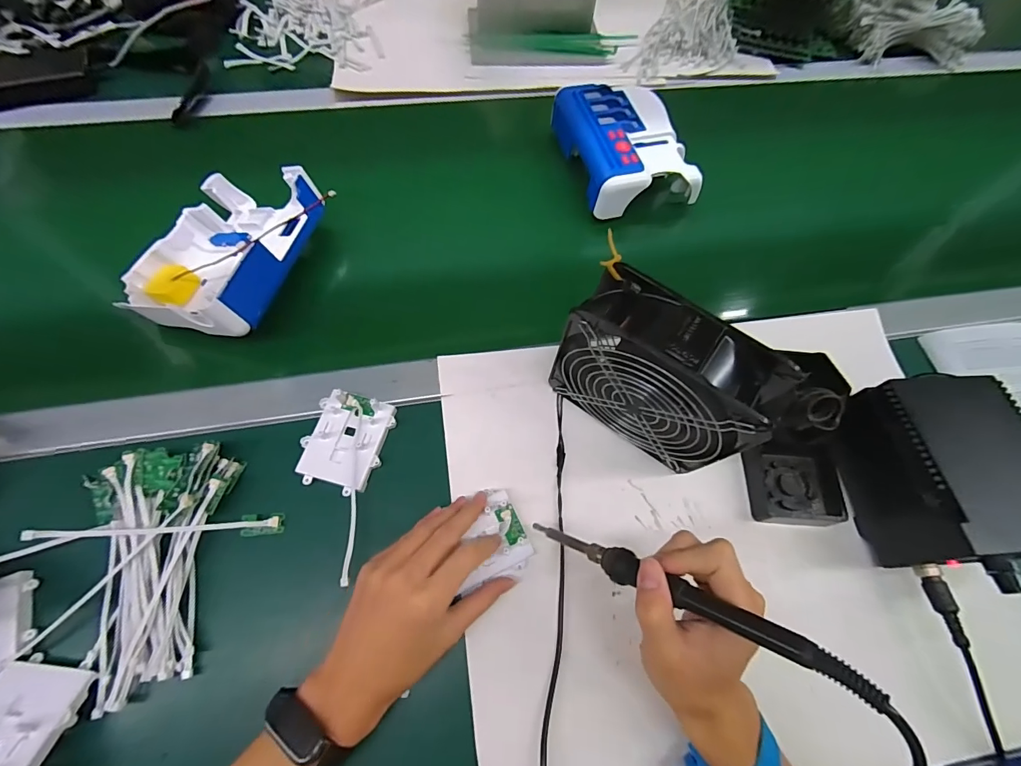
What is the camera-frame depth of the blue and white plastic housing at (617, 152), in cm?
53.1
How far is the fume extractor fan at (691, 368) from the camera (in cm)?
34.9
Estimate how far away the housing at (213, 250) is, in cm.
43.8
